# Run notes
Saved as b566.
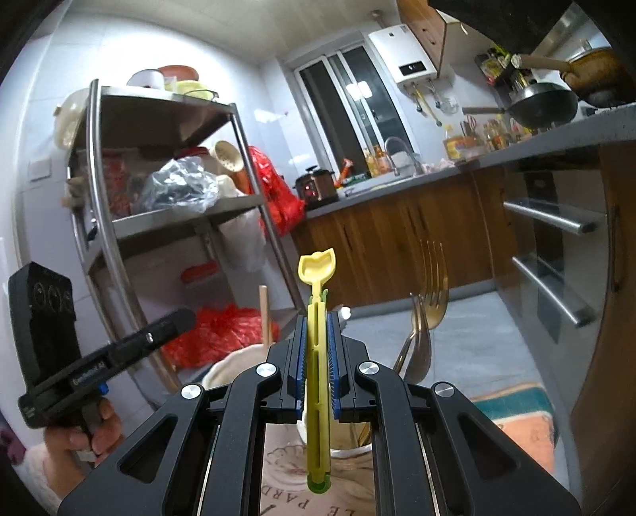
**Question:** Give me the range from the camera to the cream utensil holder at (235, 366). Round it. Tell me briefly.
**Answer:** Roughly 8 inches.

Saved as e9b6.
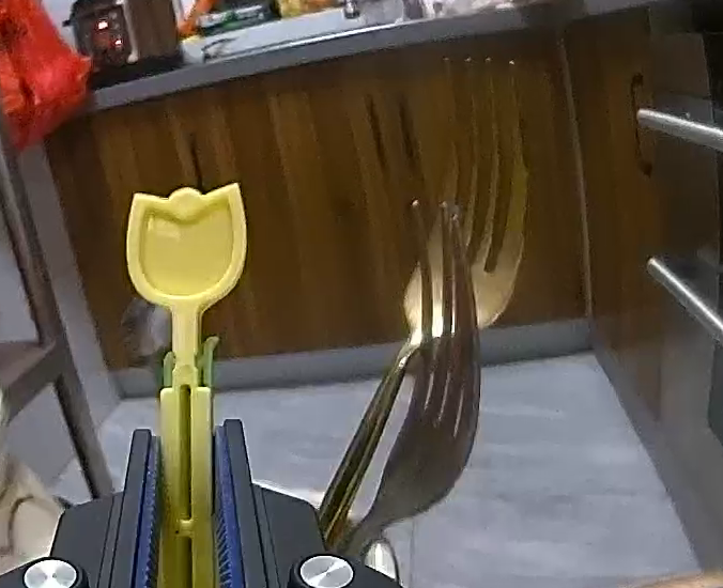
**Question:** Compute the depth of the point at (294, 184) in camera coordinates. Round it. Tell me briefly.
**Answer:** Estimated at 56 inches.

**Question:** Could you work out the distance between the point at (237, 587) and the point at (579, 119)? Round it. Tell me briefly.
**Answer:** Estimated: 54 inches.

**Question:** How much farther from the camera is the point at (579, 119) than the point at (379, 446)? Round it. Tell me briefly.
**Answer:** Roughly 46 inches farther from the camera.

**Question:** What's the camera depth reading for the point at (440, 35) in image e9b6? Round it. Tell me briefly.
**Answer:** About 51 inches from the camera.

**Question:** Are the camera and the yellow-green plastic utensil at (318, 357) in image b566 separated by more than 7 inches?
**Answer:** No

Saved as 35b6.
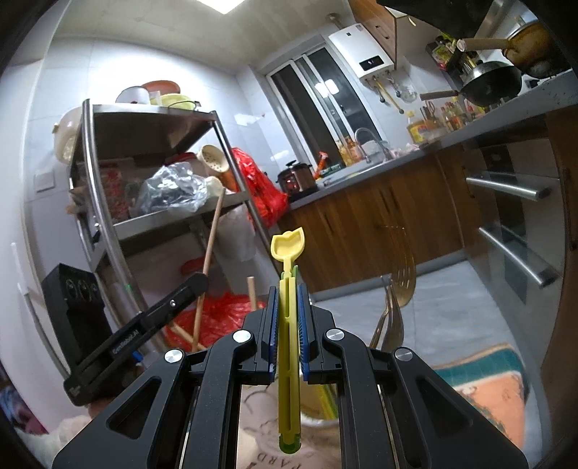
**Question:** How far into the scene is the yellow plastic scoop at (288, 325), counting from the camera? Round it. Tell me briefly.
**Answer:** 4 inches, roughly.

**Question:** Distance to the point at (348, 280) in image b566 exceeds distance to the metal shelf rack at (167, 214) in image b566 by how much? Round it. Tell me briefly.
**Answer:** Approximately 44 inches.

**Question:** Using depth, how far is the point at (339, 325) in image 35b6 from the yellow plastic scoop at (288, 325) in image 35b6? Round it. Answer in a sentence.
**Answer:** It comes to 52 inches.

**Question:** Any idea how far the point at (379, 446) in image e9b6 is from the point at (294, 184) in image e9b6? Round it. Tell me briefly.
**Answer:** 52 inches

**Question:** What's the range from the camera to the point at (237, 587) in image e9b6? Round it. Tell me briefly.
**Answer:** 3 inches or so.

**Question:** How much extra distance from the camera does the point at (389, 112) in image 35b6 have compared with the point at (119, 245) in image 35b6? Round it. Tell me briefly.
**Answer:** Around 45 inches deeper.

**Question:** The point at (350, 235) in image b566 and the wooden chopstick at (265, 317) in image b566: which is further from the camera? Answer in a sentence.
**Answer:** The point at (350, 235) in image b566 is more distant.

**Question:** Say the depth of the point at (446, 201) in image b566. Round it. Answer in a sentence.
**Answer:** The point at (446, 201) in image b566 sits about 47 inches away.

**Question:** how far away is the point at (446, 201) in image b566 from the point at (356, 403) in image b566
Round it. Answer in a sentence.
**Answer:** It comes to 55 inches.

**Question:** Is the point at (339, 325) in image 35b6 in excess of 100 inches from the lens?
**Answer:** No

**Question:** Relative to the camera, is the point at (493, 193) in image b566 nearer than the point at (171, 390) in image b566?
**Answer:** No

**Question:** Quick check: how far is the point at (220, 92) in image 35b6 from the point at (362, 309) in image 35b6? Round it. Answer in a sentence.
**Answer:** That's roughly 80 inches.

